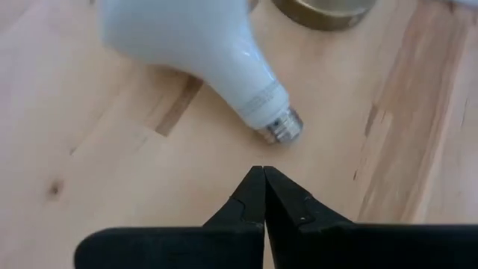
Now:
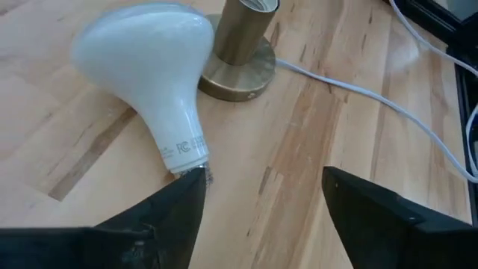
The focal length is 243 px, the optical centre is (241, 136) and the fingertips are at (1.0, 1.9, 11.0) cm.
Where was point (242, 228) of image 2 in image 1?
[348, 172]
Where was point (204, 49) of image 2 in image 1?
out of view
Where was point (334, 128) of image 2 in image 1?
[458, 58]
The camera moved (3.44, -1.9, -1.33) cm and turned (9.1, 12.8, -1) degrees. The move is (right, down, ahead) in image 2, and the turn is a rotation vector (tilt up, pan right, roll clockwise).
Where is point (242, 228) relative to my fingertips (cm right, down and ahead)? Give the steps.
In image 1: (348, 172)
Lens distortion: small
Without the rotation = (348, 172) rotated by (-9.1, -12.8, 1) degrees = (290, 210)
Parallax in x = 290 - 242 = 48 px
Pixels from centre = 290 - 241 = 49 px
Depth = (focal length · move right - pixels from centre · move ahead) / parallax = (243 · 3.44 - 49 · (-1.33)) / 48 = (835.92 - (-65.17)) / 48 = 901.09 / 48 = 18.8 cm
Right of the camera = (x - centre x) · depth / focal length = (242 - 241) · 18.8 / 243 = 0.1 cm
Down from the camera = (y - centre y) · depth / focal length = (228 - 136) · 18.8 / 243 = 7.1 cm
From the fingertips = (right, down, depth) - fingertips = (0.1, 7.1, 18.8) - (1.0, 1.9, 11.0) = (-0.9, 5.2, 7.8) cm
Is that point where the fingertips would close? no
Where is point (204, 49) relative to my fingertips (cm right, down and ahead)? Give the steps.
In image 1: out of view, so can't triangulate
Depth by eye ≈ 15.8 cm
Right of the camera = (x - centre x) · depth / focal length = (204 - 241) · 15.8 / 243 = -2.4 cm
Down from the camera = (y - centre y) · depth / focal length = (49 - 136) · 15.8 / 243 = -5.7 cm
From the fingertips = (right, down, depth) - fingertips = (-2.4, -5.7, 15.8) - (1.0, 1.9, 11.0) = (-3.4, -7.6, 4.8) cm
Is that point where the fingertips would close? no
